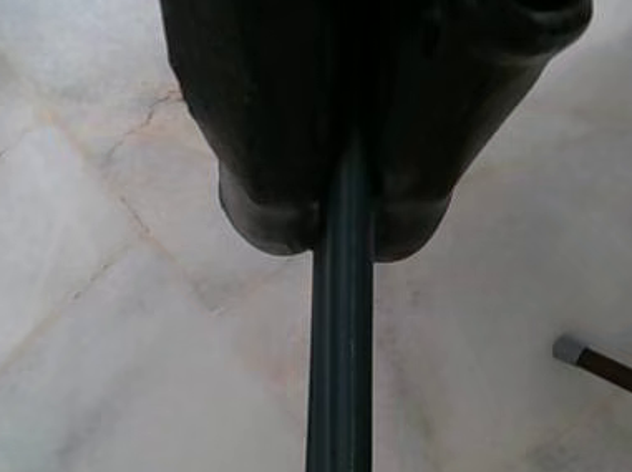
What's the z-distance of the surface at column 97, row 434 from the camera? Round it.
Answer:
Roughly 64 centimeters
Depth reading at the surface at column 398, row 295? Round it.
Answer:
Roughly 63 centimeters
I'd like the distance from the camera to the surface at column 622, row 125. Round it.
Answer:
Roughly 63 centimeters
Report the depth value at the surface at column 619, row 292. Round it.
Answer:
Roughly 63 centimeters
